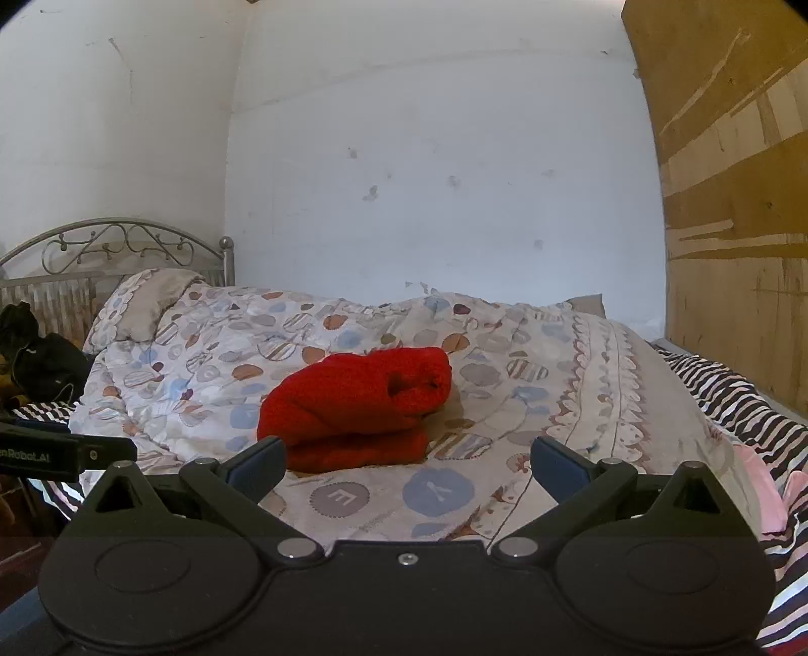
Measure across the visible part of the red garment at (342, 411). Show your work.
True span ≈ 20.4 cm
Endpoints: (259, 420), (445, 401)
Span in the image = sqrt((445 - 259)^2 + (420 - 401)^2) = 187 px
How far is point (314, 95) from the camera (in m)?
1.706
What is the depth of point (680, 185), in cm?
108.6
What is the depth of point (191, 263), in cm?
175.0
